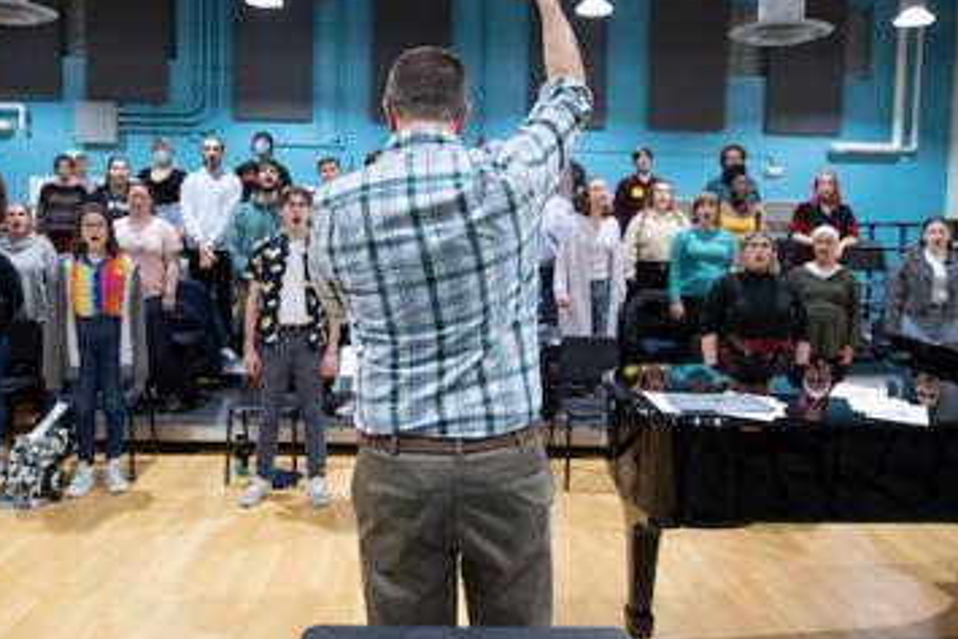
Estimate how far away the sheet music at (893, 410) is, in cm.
275.0
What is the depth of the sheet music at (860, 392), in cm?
310.2
